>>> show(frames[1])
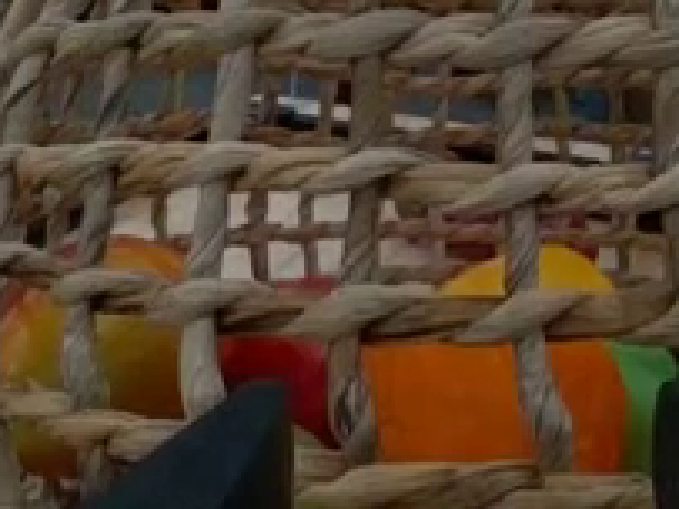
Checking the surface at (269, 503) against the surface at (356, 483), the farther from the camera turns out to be the surface at (356, 483).
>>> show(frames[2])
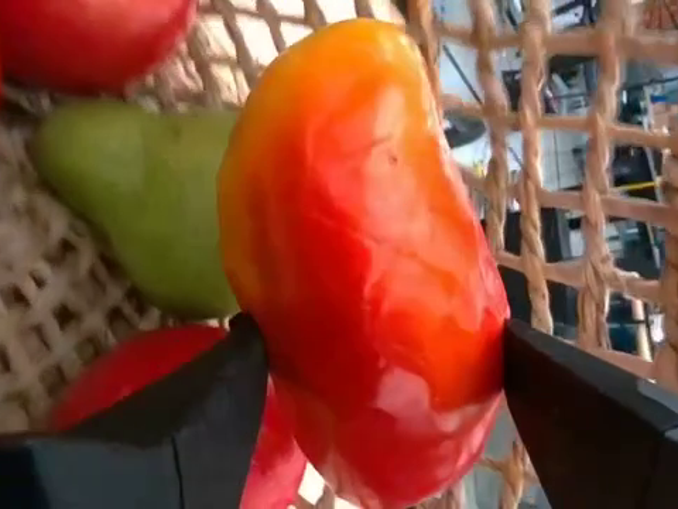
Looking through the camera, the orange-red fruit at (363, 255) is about 8.4 cm away.
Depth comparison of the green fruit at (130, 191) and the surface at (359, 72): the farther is the green fruit at (130, 191).
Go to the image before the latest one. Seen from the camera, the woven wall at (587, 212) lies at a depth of 12.8 cm.
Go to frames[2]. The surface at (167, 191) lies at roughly 15.7 cm from the camera.
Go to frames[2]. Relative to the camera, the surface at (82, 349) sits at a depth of 16.7 cm.
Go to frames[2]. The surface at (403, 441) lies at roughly 9.1 cm from the camera.
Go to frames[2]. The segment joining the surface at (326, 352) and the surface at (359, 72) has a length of 5.2 cm.
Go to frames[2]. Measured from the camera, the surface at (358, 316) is 8.5 cm away.
